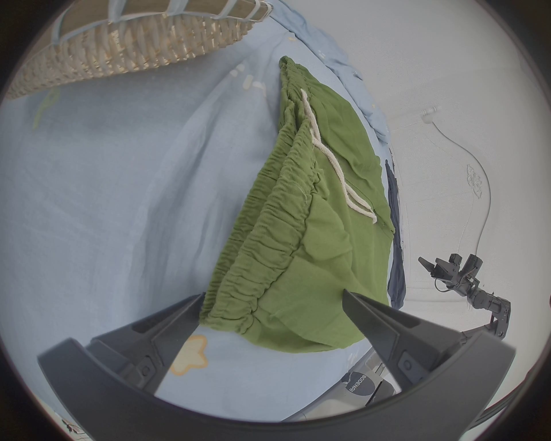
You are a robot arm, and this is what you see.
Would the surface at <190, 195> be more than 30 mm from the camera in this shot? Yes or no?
yes
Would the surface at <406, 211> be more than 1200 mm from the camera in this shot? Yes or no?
no
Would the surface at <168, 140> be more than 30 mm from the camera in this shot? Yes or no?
yes
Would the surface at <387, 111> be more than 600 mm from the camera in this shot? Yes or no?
yes
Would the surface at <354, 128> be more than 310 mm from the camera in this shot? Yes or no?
no
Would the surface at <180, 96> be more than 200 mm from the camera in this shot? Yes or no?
no
